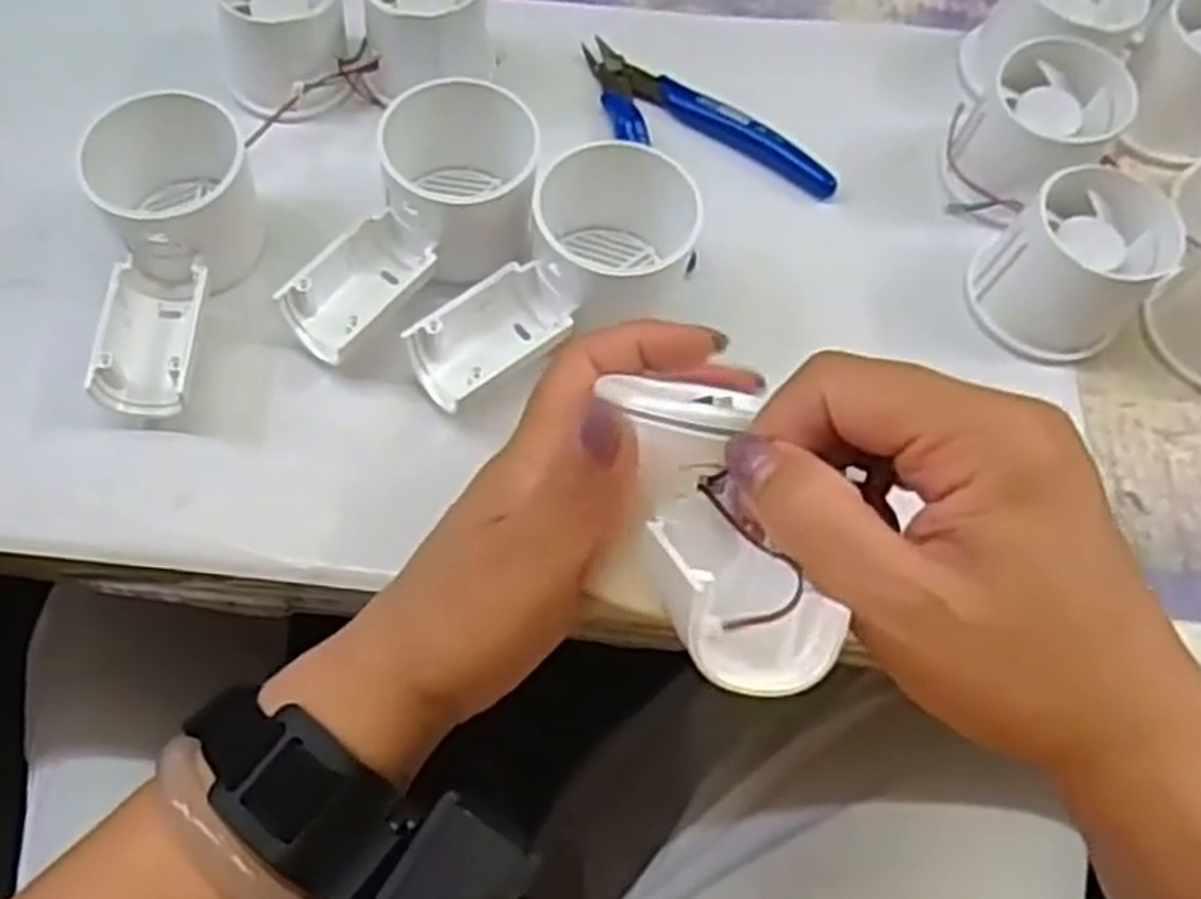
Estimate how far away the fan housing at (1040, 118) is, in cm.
40.5
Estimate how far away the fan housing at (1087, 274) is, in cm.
38.2
